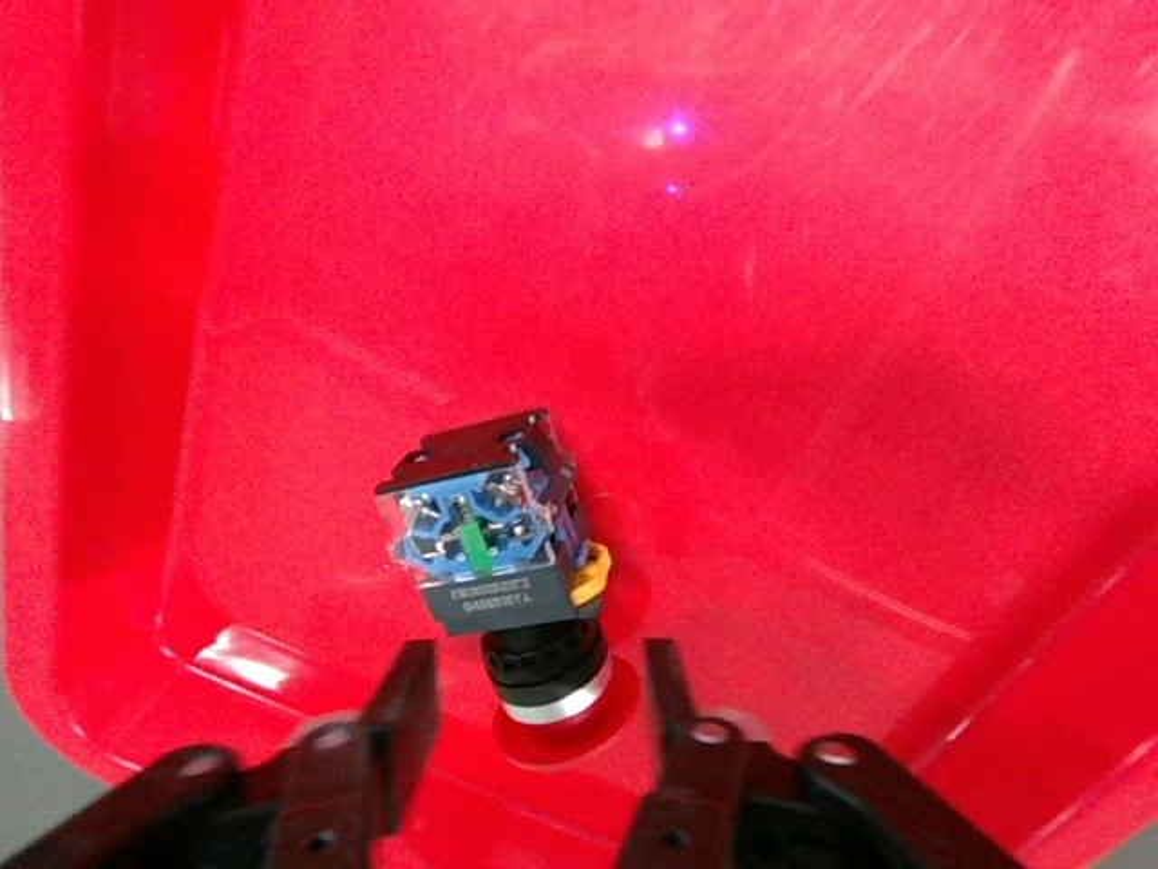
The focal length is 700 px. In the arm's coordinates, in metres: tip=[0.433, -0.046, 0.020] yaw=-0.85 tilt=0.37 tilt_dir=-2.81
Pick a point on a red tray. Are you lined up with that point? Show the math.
Red tray: at (867, 397)
Where the gripper would land: (540, 707)
Error right in the picture: about 0.068 m
Error up in the picture: about 0.070 m
Picture right, in the arm's axes = (cos(yaw), sin(yaw)) = (cos(-0.85), sin(-0.85)) = (0.660, -0.751)
Picture up, in the arm's axes = (-sin(yaw), cos(yaw)) = (0.751, 0.660)
Move = error right * picture right + error up * picture up = 0.068 * (0.660, -0.751) + 0.070 * (0.751, 0.660) = (0.097, -0.005) m
New position = tip + move = (0.433, -0.046) + (0.097, -0.005) = (0.530, -0.051) m
Distance to move = sqrt(0.097^2 + (-0.005)^2) = 0.097 m
Lined up (within 0.02 m)? 0.097 >= 0.02, so no
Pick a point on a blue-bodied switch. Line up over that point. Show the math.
Blue-bodied switch: at (494, 544)
Where the gripper would land: (540, 707)
Error right in the picture: about -0.005 m
Error up in the picture: about 0.050 m
Picture right, in the arm's axes = (cos(yaw), sin(yaw)) = (cos(-0.85), sin(-0.85)) = (0.660, -0.751)
Picture up, in the arm's axes = (-sin(yaw), cos(yaw)) = (0.751, 0.660)
Move = error right * picture right + error up * picture up = -0.005 * (0.660, -0.751) + 0.050 * (0.751, 0.660) = (0.034, 0.037) m
New position = tip + move = (0.433, -0.046) + (0.034, 0.037) = (0.467, -0.009) m
Distance to move = sqrt(0.034^2 + 0.037^2) = 0.050 m
Lined up already (within 0.02 m)? 0.050 >= 0.02, so no
